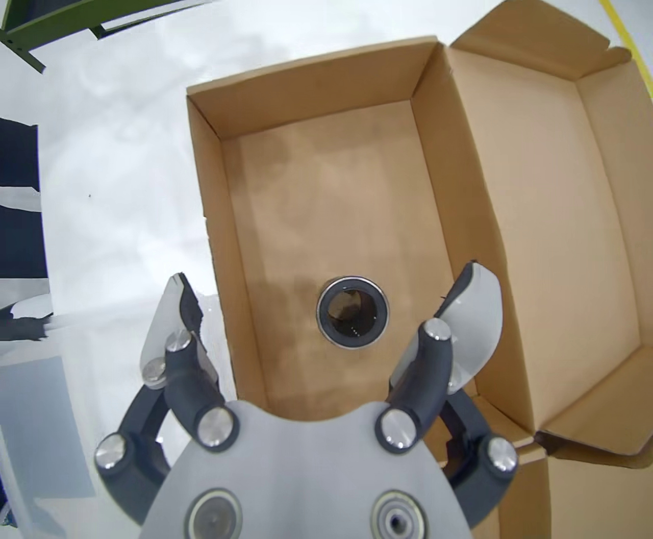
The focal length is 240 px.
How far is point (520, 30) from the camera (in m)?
0.17
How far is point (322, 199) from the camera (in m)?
0.24
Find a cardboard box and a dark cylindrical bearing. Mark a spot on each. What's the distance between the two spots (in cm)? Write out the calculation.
Cardboard box: at (398, 163), depth ≈ 24.1 cm
Dark cylindrical bearing: at (352, 313), depth ≈ 23.3 cm
Offset in the image plane ≈ 15.6 cm
Depth offset = 24.1 - 23.3 = 0.8 cm
Total distance = sqrt(offset in the image plane^2 + depth offset^2) = sqrt(15.6^2 + 0.8^2) = 15.6 cm
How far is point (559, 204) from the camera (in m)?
0.20
